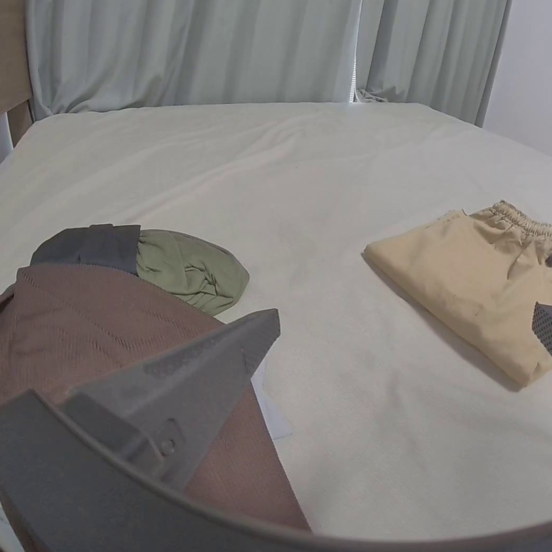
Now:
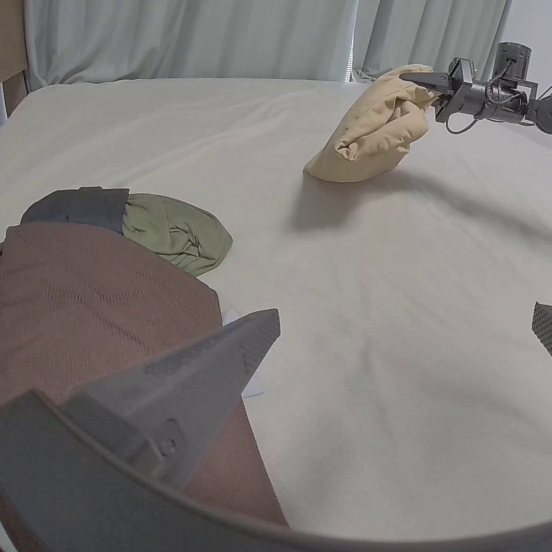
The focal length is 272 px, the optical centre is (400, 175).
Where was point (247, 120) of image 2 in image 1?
[255, 147]
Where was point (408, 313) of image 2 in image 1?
[432, 342]
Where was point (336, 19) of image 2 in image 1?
[338, 41]
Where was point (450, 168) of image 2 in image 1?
[462, 187]
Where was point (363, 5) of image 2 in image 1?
[363, 26]
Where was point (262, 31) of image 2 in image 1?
[266, 56]
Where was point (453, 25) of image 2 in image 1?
[453, 40]
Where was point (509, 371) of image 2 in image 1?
[536, 394]
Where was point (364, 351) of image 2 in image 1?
[390, 384]
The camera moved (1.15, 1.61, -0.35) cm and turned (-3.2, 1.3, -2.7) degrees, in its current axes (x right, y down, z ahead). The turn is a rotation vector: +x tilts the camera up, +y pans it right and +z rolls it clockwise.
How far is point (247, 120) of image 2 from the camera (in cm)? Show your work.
Same point in image 1: (255, 147)
Lens distortion: too large to triangulate
Estimated depth ≈ 62.1 cm
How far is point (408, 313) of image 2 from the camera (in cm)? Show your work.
Same point in image 1: (432, 342)
Lens distortion: too large to triangulate
Estimated depth ≈ 27.9 cm
